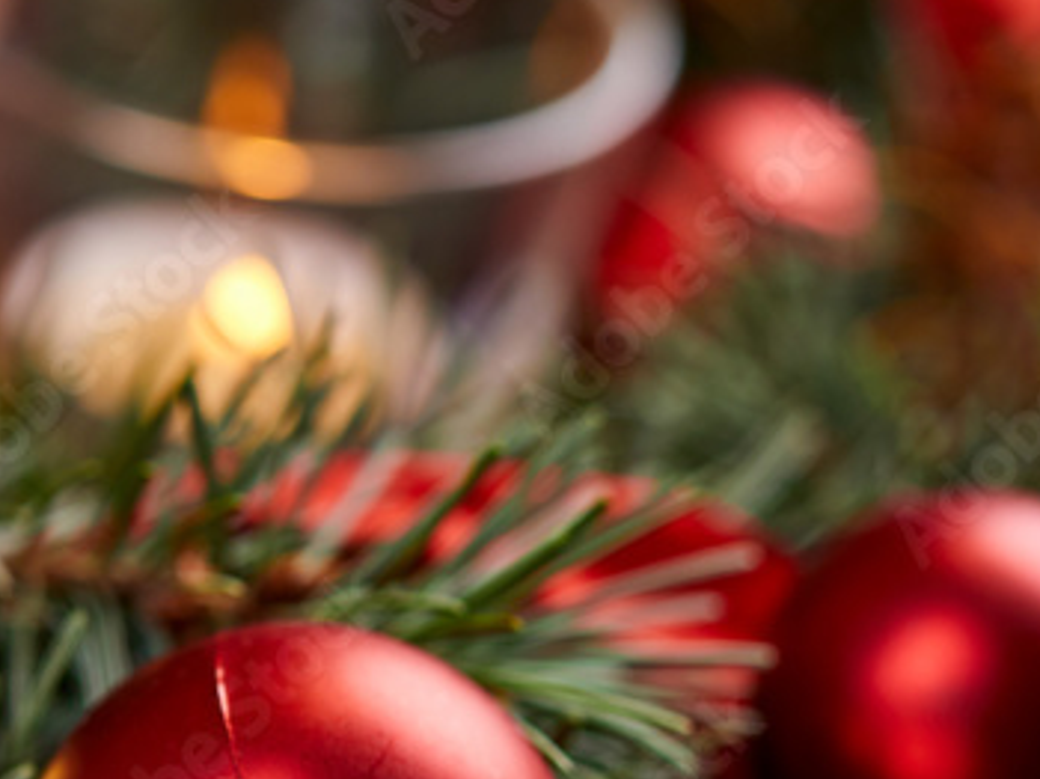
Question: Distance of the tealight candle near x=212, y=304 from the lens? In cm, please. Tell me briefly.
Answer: The tealight candle near x=212, y=304 lies at roughly 36.3 centimeters from the camera.

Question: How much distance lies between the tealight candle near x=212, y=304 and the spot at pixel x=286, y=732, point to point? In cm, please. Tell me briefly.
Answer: Straight-line distance, the tealight candle near x=212, y=304 to the spot at pixel x=286, y=732: 9.5 centimeters.

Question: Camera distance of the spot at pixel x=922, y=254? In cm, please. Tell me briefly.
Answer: Measured from the camera, the spot at pixel x=922, y=254 is 38.4 centimeters away.

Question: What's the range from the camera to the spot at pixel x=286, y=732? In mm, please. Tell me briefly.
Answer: The spot at pixel x=286, y=732 sits 274 millimeters from the camera.

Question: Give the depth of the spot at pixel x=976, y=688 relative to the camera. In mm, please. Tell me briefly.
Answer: The z-distance from the camera to the spot at pixel x=976, y=688 is 305 millimeters.

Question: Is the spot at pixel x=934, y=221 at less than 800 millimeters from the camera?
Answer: yes

